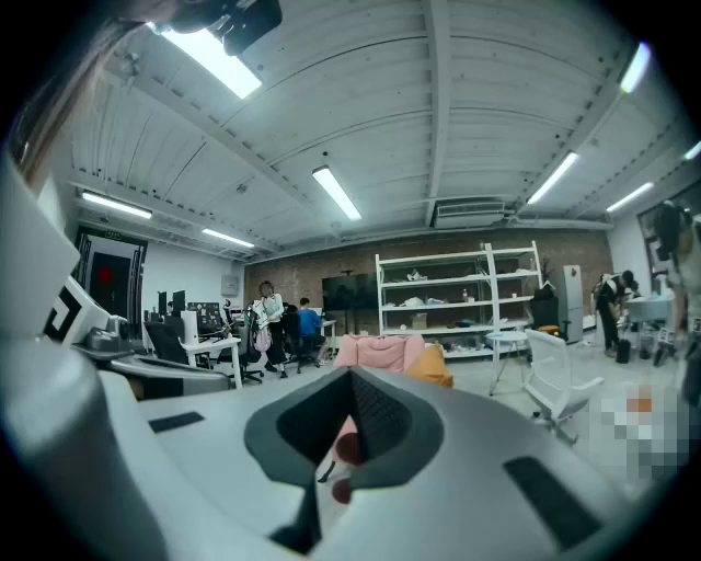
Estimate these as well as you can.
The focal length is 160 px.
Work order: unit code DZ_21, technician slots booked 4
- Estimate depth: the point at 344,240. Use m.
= 3.91
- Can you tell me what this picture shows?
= It shows a fisheye view of a large workspace with desks, chairs, shelves and a few people, seen past a grey and white gripper.
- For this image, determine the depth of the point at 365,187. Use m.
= 2.37
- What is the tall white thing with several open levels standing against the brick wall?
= It is a metal shelving unit with assorted items on its shelves.
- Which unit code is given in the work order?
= DZ_21
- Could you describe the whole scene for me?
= This is a wide, round-edged view of an open office or workshop with a pale ribbed ceiling and long bright lights. Desks and people are on the left, white shelves stand along a brick wall, and more people are on the right. A pink seat and a white chair sit in the middle area, with part of a gripper filling the foreground.
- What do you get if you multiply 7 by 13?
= 91
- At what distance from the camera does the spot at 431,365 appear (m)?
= 0.66
